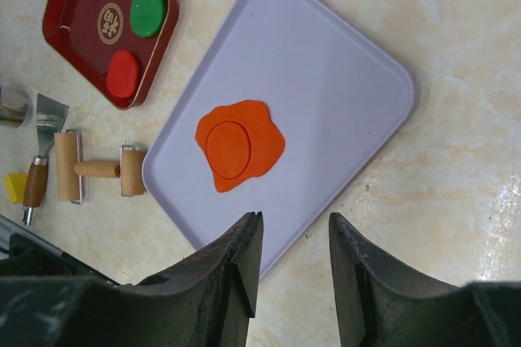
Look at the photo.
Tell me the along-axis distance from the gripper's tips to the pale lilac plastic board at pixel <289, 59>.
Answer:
9 inches
